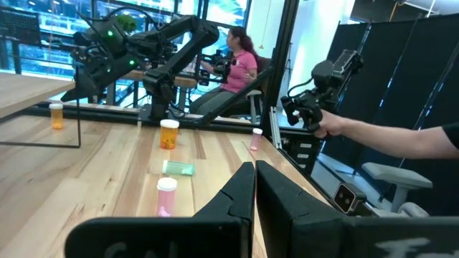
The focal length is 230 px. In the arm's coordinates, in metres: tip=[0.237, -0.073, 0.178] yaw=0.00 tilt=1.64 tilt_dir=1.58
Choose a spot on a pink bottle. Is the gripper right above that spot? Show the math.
Pink bottle: pixel (166, 185)
Where the gripper would land: below the picture
Gap right in the picture ≈ -0.081 m
Gap up in the picture ≈ 0.195 m
Picture right, in the arm's axes = (cos(yaw), sin(yaw)) = (cos(0.00), sin(0.00)) = (1.000, 0.000)
Picture up, in the arm's axes = (-sin(yaw), cos(yaw)) = (0.000, 1.000)
Move = gap right · picture right + gap up · picture up = -0.081 · (1.000, 0.000) + 0.195 · (0.000, 1.000) = (-0.081, 0.195) m
Target = tip + move = (0.237, -0.073) + (-0.081, 0.195) = (0.156, 0.122) m
Distance to move = √((-0.081)² + 0.195²) = 0.211 m
Lined up (within 0.02 m)? 0.211 ≥ 0.02, so no
